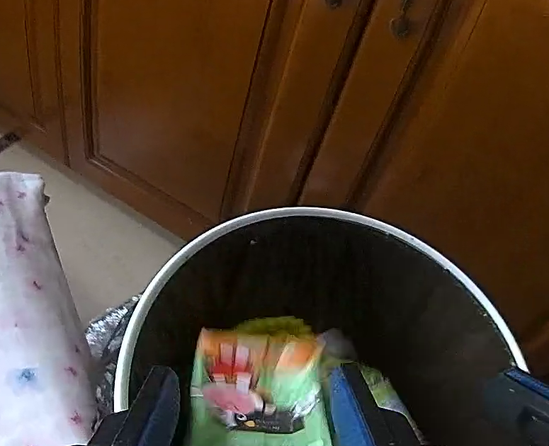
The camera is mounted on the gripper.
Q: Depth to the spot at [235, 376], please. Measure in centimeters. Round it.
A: Roughly 11 centimeters.
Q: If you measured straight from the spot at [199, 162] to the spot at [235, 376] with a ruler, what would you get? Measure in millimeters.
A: Just about 539 millimeters.
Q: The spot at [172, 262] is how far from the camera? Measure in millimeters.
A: Roughly 180 millimeters from the viewpoint.
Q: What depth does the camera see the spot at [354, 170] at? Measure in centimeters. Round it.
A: Around 51 centimeters.
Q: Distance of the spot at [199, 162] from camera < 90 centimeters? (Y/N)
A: Y.
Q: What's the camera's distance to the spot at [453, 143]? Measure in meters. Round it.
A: Approximately 0.43 meters.
